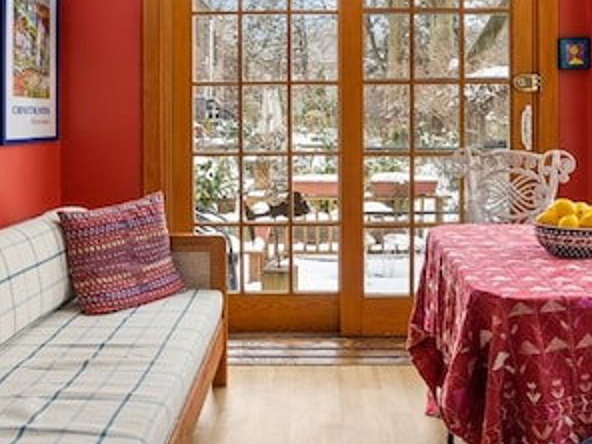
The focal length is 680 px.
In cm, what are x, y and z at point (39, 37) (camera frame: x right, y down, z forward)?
(-127, -91, 328)

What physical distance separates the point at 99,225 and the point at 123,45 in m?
1.24

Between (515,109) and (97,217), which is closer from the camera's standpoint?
(97,217)

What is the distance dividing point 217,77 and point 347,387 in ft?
5.83

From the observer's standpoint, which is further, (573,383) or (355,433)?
(355,433)

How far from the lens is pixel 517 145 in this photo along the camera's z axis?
3.61 metres

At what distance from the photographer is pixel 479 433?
5.74ft

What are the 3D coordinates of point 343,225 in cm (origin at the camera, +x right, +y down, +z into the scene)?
(26, 1, 371)

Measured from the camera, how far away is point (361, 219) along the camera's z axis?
370 centimetres

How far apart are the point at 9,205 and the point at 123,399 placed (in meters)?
1.52

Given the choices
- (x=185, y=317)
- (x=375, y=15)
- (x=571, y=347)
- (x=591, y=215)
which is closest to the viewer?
(x=571, y=347)

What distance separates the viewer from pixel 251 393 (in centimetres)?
310

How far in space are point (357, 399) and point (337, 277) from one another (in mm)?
925

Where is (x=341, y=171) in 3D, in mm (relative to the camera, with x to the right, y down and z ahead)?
(248, -285, 3674)

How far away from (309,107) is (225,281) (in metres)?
1.16

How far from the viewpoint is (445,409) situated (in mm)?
1762

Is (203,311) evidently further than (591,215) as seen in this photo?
Yes

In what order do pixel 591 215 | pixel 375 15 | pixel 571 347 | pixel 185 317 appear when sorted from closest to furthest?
1. pixel 571 347
2. pixel 591 215
3. pixel 185 317
4. pixel 375 15

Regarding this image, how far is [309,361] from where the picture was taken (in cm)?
348

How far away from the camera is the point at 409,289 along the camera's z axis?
12.4 feet

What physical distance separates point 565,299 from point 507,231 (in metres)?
0.88

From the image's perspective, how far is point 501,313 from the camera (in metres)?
1.63

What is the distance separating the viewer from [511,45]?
3.55 m
